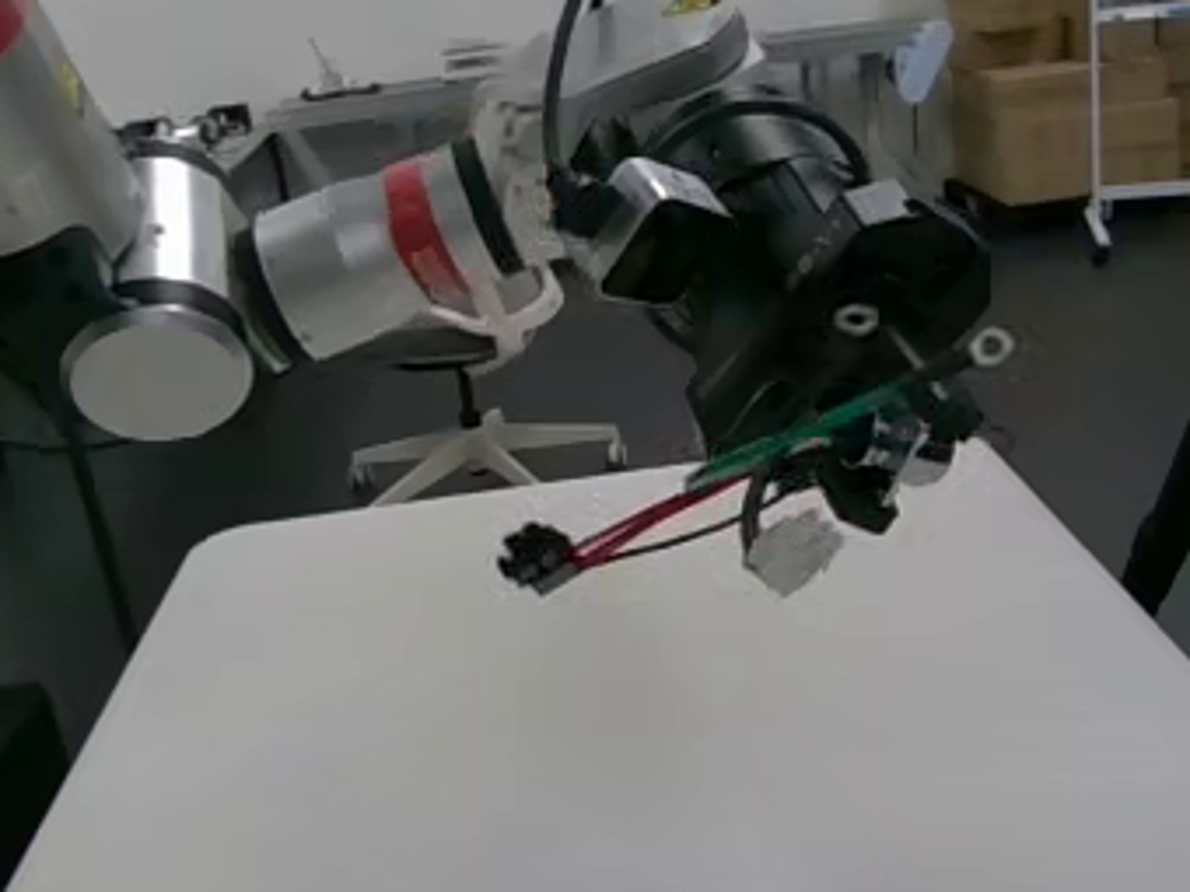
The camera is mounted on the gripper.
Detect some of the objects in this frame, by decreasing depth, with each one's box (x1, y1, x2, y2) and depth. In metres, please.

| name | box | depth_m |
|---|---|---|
| cardboard box | [948, 17, 1068, 73] | 4.753 |
| cardboard box | [956, 98, 1180, 206] | 4.630 |
| cardboard box | [1099, 21, 1162, 63] | 4.537 |
| white office chair | [350, 273, 626, 507] | 3.284 |

